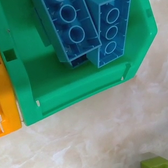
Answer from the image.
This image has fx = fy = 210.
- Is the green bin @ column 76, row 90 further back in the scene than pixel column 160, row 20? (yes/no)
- no
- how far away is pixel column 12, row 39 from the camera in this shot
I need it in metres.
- 0.126 m
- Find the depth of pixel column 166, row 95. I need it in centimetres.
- 27.9 cm
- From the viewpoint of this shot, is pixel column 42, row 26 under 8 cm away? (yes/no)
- no
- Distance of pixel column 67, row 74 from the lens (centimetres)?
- 19.9 cm
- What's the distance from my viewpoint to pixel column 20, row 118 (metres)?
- 0.163 m
